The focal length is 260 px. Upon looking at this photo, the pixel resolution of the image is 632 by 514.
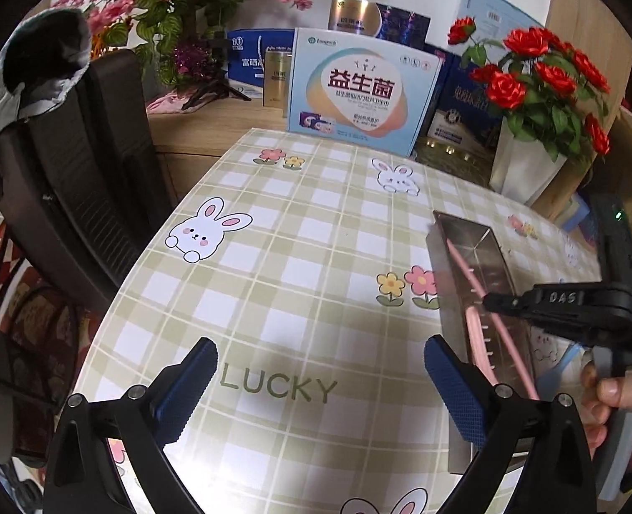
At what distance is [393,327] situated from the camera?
8.91 inches

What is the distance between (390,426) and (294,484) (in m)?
0.09

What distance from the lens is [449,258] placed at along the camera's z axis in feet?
0.77

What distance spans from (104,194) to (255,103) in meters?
0.47

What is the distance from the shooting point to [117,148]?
333mm

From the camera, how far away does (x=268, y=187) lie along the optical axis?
0.33 meters

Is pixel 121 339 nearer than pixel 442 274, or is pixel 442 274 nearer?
pixel 121 339

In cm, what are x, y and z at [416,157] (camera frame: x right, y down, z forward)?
(22.1, -22.1, 50.5)

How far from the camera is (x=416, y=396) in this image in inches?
7.30

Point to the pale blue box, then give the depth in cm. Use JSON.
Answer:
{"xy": [358, 91], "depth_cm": 41.2}

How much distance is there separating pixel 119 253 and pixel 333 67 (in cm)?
55.8

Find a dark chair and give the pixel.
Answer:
(71, 187)

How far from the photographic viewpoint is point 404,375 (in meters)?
0.20

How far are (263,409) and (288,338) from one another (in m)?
0.06

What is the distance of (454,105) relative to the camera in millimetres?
516

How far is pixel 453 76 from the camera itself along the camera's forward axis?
45.2 centimetres

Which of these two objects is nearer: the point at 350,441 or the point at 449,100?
the point at 350,441

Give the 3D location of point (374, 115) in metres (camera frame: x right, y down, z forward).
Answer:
(0.115, -0.281, 0.445)

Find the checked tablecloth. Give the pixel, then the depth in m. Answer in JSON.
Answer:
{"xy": [279, 279], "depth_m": 0.244}

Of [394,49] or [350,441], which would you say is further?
[394,49]
